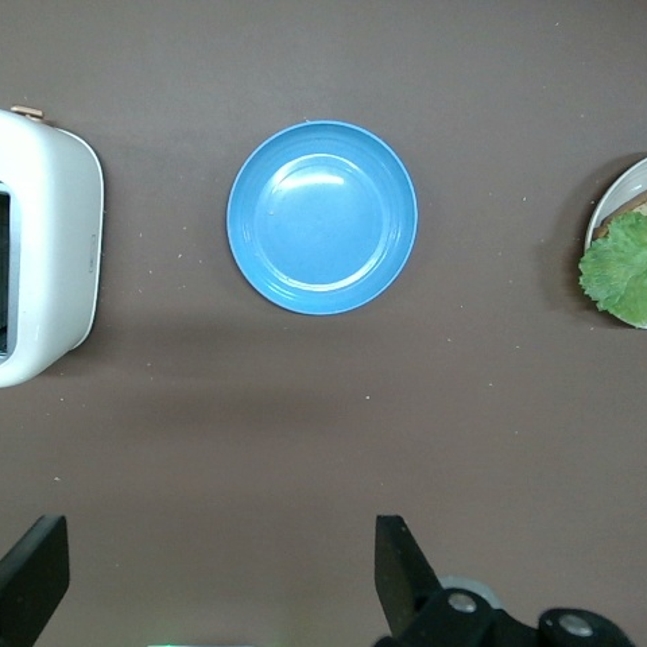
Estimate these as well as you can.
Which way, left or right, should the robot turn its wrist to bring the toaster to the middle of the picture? left
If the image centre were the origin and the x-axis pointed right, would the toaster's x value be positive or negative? negative
